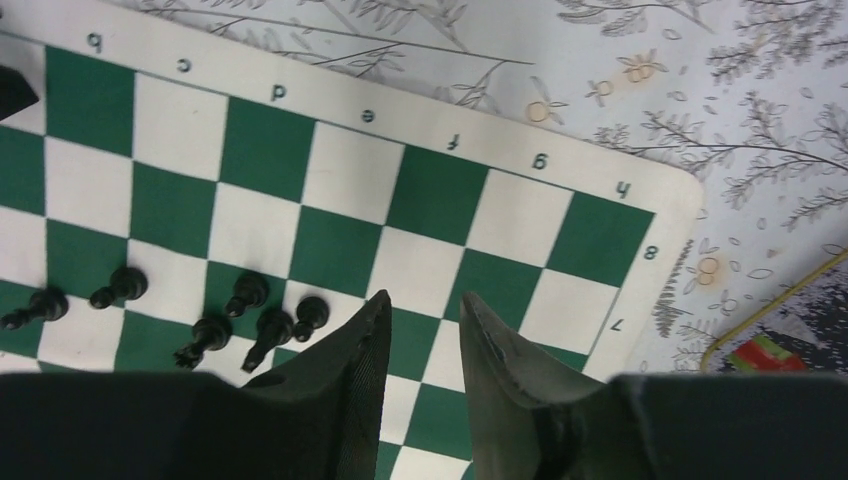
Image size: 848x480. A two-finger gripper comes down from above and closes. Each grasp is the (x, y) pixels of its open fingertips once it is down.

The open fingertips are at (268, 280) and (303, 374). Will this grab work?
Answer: No

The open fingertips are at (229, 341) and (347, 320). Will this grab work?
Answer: Yes

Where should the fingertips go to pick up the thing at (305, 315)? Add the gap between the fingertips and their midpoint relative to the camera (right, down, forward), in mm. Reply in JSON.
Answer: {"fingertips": [[238, 343], [336, 314]], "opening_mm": 50, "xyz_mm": [-65, 39, 199]}

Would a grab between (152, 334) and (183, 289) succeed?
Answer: No

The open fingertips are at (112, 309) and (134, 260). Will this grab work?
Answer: Yes

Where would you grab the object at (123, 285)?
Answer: [[111, 310], [137, 260]]

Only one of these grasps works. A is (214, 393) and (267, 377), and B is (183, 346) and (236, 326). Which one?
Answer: B

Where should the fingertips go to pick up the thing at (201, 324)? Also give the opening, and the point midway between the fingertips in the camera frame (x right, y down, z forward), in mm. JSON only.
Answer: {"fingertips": [[183, 341], [234, 329]], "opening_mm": 26, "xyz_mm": [-103, 42, 202]}

